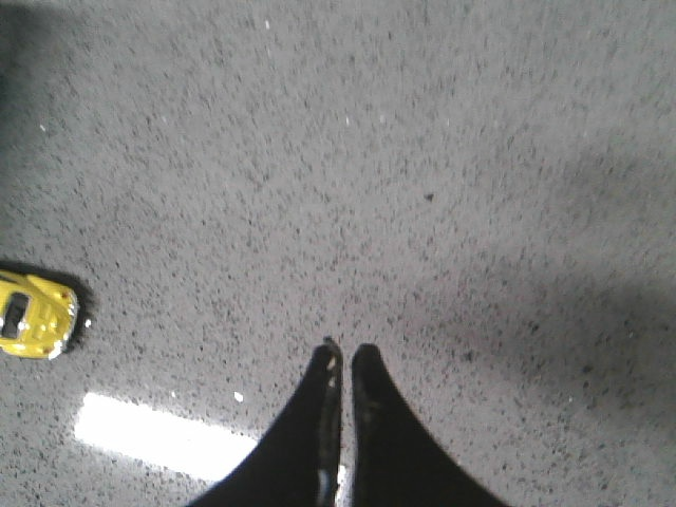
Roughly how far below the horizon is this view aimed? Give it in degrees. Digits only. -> 76
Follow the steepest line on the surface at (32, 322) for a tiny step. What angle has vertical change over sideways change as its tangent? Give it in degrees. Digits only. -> 43
